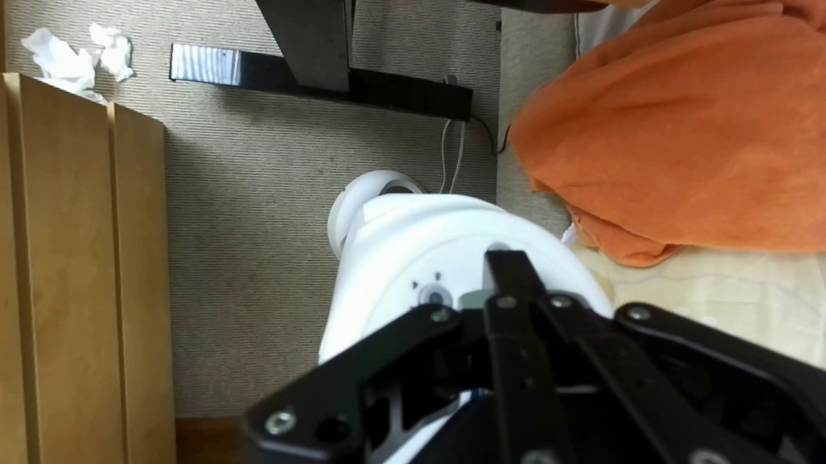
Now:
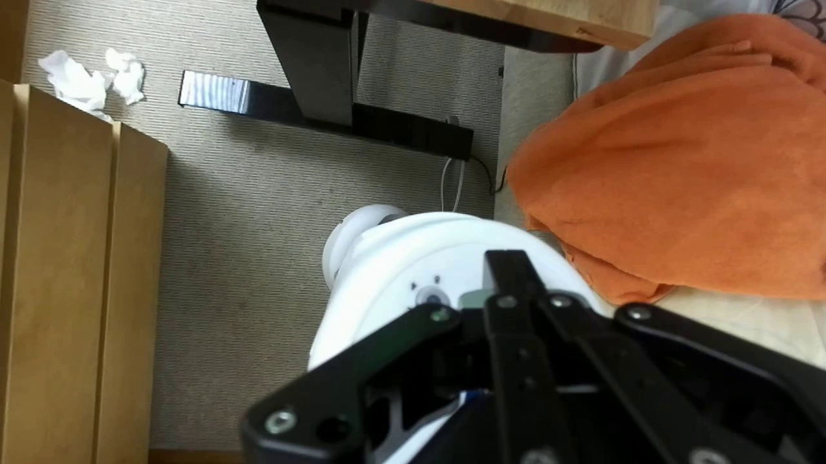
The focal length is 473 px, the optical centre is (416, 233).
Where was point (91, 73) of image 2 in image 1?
[77, 51]
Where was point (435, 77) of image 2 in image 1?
[430, 34]
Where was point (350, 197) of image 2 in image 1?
[351, 164]
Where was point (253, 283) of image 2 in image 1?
[261, 256]
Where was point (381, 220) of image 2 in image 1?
[382, 189]
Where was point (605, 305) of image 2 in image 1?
[613, 268]
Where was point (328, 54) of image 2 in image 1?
[322, 23]
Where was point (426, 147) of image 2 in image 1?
[425, 109]
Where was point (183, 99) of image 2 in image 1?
[174, 73]
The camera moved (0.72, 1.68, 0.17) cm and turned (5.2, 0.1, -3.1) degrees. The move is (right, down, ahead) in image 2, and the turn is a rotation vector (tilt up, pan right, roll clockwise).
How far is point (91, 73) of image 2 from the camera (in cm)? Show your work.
In image 1: (77, 51)
Lens distortion: small
With the camera's turn undone = (77, 51) rotated by (-5.2, -0.1, 3.1) degrees = (95, 81)
Disparity in y = 81 − 73 = 8 px, too small to triangulate
Depth by eye ≈ 105.4 cm
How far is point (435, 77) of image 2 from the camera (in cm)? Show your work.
In image 1: (430, 34)
Lens distortion: small
With the camera's turn undone = (430, 34) rotated by (-5.2, -0.1, 3.1) degrees = (438, 84)
Disparity in y = 84 − 77 = 7 px, too small to triangulate
Depth by eye ≈ 111.1 cm
